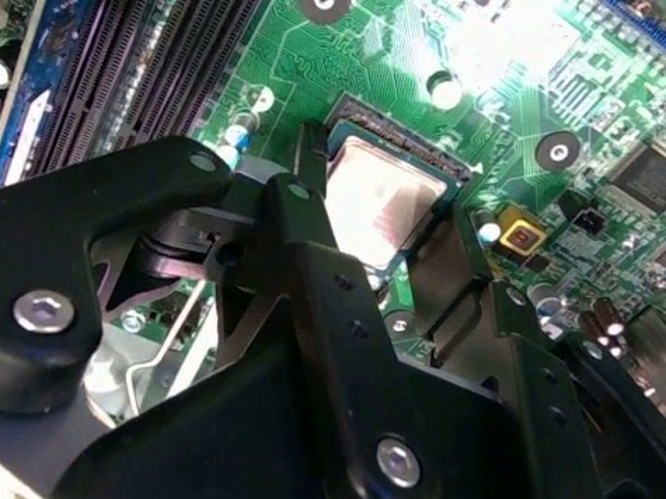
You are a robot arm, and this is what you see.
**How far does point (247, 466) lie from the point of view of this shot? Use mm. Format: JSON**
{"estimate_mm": 64}

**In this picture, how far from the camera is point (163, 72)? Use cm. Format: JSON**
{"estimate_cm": 13.4}

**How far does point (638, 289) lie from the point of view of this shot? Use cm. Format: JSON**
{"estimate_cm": 18.0}

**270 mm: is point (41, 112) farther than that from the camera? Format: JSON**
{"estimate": false}

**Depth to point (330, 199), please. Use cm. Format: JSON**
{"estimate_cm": 15.3}

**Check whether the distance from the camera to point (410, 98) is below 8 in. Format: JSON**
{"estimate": true}

